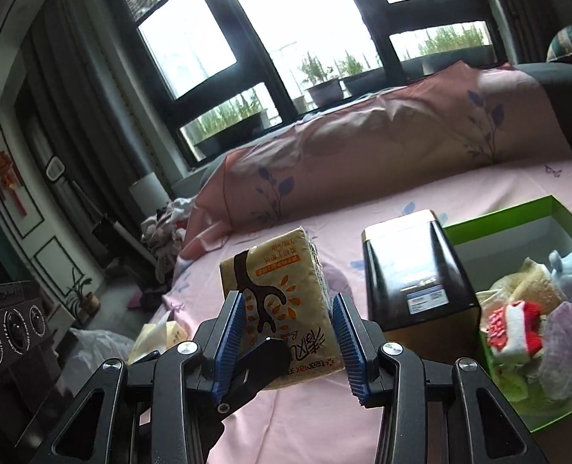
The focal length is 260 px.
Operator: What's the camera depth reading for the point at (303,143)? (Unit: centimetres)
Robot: about 65 cm
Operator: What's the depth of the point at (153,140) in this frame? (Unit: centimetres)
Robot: about 130 cm
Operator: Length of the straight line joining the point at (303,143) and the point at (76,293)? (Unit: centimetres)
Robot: about 229 cm
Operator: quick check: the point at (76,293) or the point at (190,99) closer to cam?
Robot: the point at (190,99)
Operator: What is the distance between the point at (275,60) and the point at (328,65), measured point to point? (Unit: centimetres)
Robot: about 26 cm
